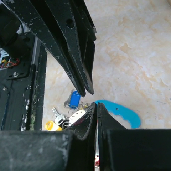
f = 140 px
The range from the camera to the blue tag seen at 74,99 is 0.350 meters.
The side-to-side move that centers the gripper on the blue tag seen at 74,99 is 0.065 meters left.
